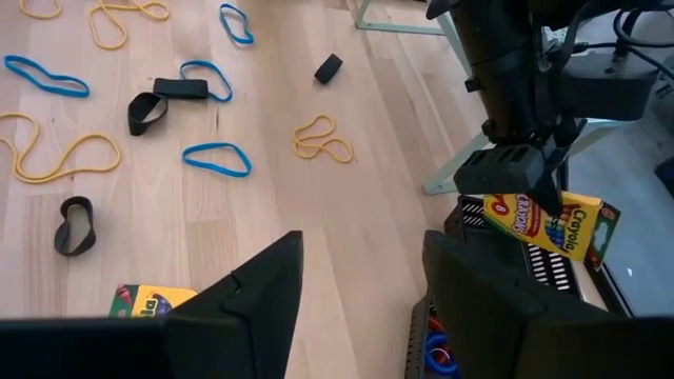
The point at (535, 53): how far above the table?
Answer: Roughly 230 millimetres.
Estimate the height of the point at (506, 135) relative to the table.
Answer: Roughly 178 millimetres.
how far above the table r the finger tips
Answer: Roughly 251 millimetres.
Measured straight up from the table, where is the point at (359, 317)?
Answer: Roughly 0 millimetres.
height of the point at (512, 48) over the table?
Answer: Roughly 226 millimetres.
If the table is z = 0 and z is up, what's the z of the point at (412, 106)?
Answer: Roughly 0 millimetres.
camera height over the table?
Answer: Roughly 347 millimetres.
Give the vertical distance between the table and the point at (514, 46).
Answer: Roughly 228 millimetres.
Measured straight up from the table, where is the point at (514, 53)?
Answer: Roughly 225 millimetres.
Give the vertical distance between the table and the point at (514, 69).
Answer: Roughly 218 millimetres.
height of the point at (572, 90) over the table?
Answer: Roughly 229 millimetres.
